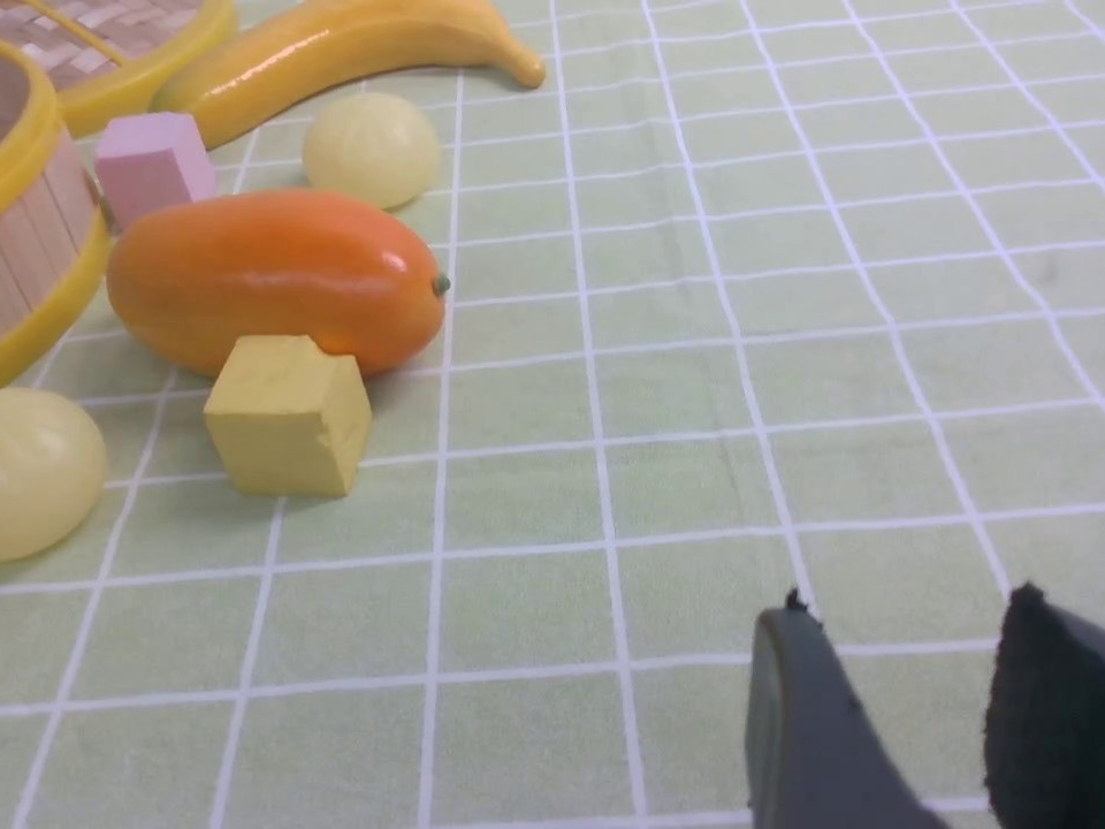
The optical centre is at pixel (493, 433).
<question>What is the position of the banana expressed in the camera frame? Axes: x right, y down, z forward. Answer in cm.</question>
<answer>(-7.3, -18.2, 48.8)</answer>
